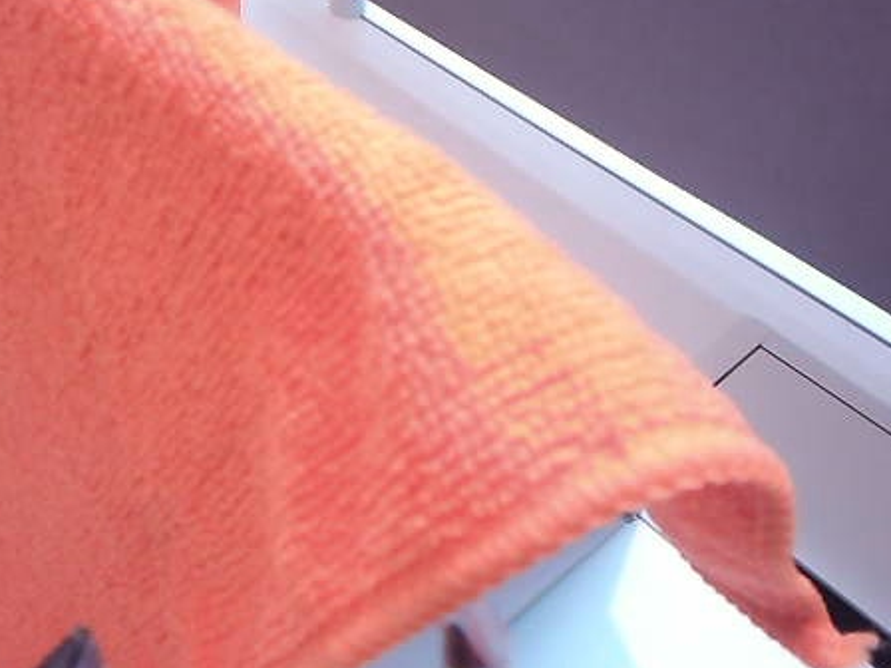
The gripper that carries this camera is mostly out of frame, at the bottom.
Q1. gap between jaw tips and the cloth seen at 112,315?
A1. 6.4 cm

